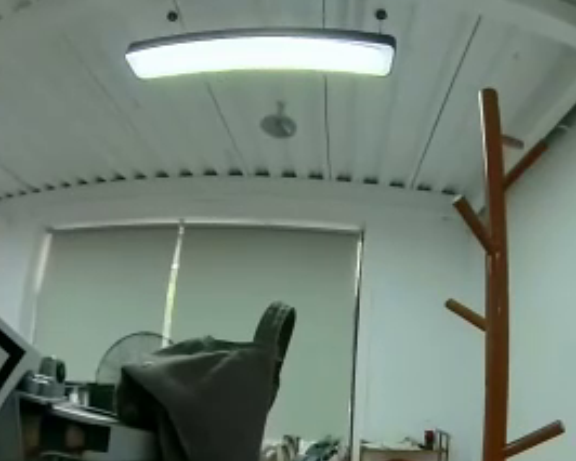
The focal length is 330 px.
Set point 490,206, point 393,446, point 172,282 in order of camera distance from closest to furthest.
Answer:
point 490,206
point 393,446
point 172,282

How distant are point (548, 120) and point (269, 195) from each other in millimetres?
2217

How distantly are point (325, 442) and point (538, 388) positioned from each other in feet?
5.665

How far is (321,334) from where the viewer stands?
2707 mm

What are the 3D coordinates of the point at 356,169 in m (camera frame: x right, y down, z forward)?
(0.532, -0.508, 2.777)

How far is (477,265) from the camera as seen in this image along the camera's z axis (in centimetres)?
251.1

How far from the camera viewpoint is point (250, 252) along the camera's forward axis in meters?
3.120

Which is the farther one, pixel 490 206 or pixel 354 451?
pixel 354 451

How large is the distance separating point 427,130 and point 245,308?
2016mm

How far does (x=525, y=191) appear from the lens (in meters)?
1.969

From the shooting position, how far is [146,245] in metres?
3.335

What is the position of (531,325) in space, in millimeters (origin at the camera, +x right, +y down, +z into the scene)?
(1424, 495, 1529)

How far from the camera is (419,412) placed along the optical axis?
211.4 cm

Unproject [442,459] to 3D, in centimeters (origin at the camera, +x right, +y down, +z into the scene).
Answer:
(103.9, 164.4, 178.9)

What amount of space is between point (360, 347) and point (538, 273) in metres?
1.463

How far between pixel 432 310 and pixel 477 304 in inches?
15.63

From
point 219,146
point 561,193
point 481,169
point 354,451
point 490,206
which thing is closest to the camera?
point 490,206

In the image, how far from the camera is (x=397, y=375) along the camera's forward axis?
2.292m

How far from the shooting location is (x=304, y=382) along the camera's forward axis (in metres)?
2.570

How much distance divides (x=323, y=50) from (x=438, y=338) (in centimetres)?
212.4

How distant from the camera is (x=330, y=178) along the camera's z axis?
2.973 meters

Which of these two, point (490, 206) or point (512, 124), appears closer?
point (490, 206)

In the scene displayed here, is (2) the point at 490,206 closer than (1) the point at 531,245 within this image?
Yes
